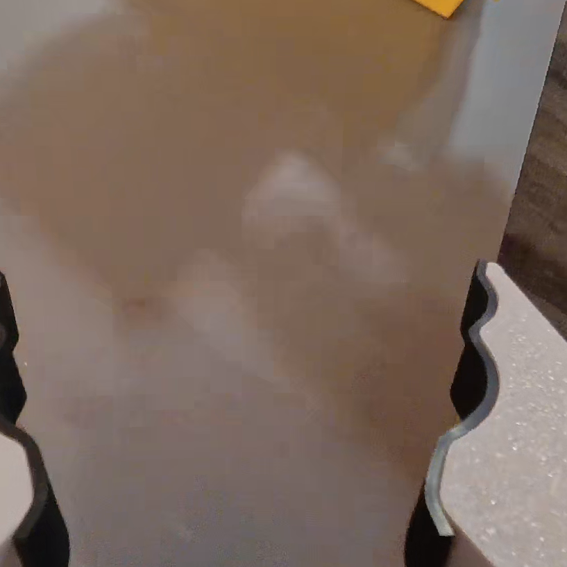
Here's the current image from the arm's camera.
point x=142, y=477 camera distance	18 centimeters
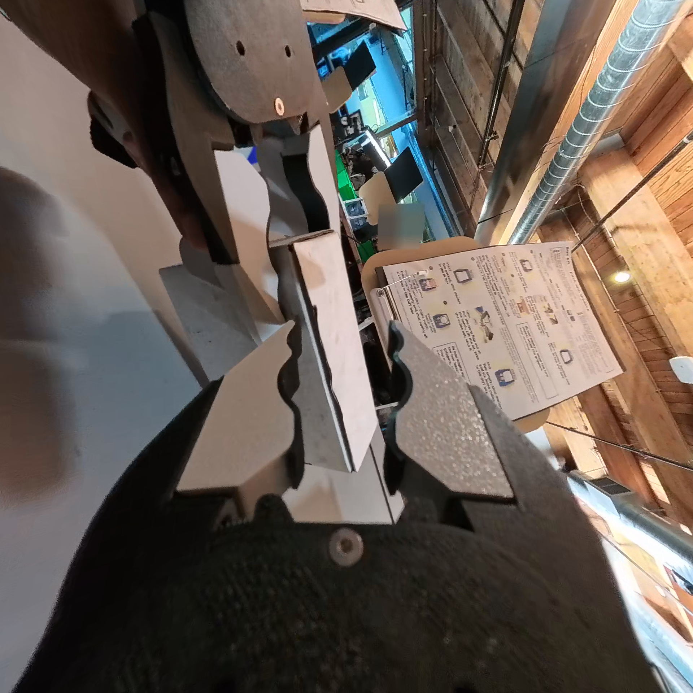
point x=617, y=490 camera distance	397 centimeters
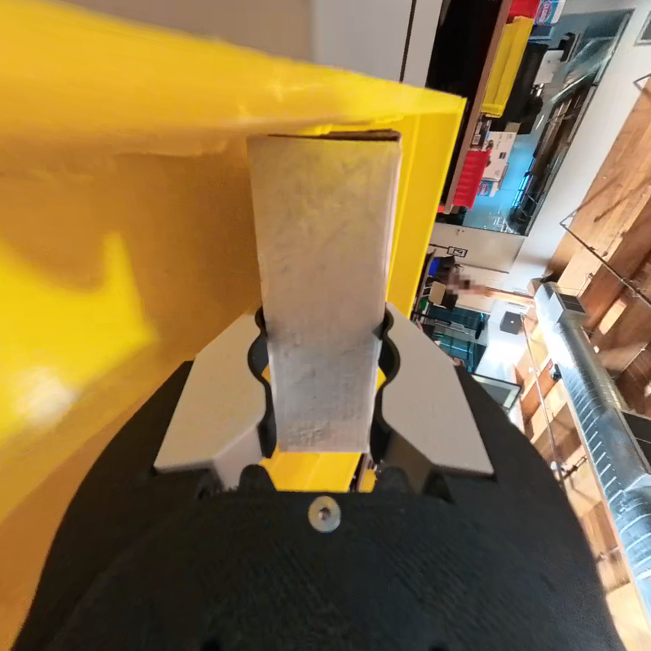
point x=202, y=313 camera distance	16 centimeters
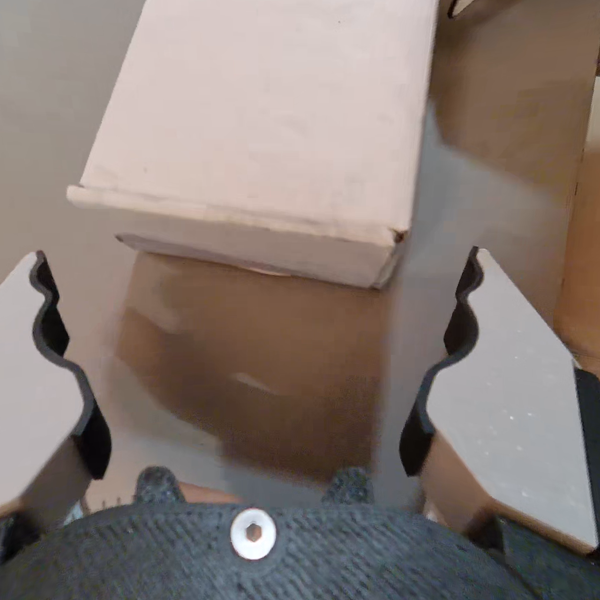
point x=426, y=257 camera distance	16 centimeters
